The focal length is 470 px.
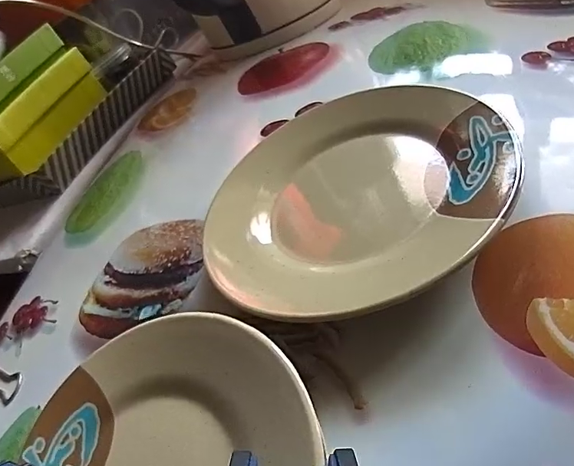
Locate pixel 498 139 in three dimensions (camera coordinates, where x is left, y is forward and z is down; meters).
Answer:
(-0.087, 0.183, -0.043)

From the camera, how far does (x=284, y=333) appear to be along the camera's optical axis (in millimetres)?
185

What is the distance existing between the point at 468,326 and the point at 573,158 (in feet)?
0.332

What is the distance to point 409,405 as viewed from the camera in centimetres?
14.1

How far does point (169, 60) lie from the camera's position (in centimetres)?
54.8

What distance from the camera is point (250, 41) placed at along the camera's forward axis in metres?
0.436

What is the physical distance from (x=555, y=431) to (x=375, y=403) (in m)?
0.061

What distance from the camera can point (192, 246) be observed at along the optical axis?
257 mm

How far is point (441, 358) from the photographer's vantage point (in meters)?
0.148

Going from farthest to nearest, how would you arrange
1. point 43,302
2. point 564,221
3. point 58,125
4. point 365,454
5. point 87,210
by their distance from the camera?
point 58,125, point 87,210, point 43,302, point 564,221, point 365,454

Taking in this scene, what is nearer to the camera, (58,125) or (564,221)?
(564,221)

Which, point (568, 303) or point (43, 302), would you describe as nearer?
point (568, 303)

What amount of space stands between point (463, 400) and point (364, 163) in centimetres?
12.6

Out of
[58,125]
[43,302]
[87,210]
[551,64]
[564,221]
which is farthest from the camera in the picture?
[58,125]

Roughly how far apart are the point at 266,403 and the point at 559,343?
0.320 feet

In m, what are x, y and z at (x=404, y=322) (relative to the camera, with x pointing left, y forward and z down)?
(-0.042, 0.165, 0.031)

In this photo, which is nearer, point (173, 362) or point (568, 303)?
point (568, 303)

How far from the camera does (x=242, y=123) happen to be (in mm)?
338

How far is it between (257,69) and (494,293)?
0.319 meters

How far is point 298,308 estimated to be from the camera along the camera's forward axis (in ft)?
0.545

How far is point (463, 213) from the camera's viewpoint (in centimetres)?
16.8

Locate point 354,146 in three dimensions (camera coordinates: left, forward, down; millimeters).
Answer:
(-34, 238, -45)

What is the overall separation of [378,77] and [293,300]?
195 mm
